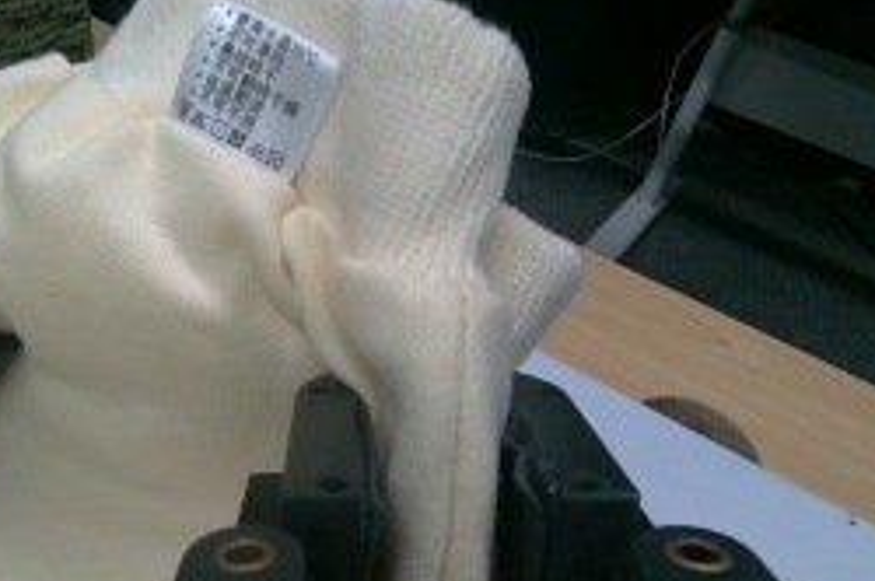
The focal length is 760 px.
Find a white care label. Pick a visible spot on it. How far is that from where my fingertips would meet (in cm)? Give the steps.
Where the fingertips would meet: pixel (419, 429), depth: about 11.2 cm
White care label: pixel (260, 82), depth: about 8.8 cm
Ahead = object depth - fingertip depth = 8.8 - 11.2 = -2.4 cm
Right of the fingertips: about -2.0 cm
Down from the fingertips: about -4.2 cm
Straight-line distance = sqrt(ahead^2 + right^2 + down^2) = sqrt((-2.4)^2 + (-2.0)^2 + (-4.2)^2) = 5.2 cm
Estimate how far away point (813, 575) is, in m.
0.21
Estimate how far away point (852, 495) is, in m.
0.27
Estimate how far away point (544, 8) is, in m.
1.51
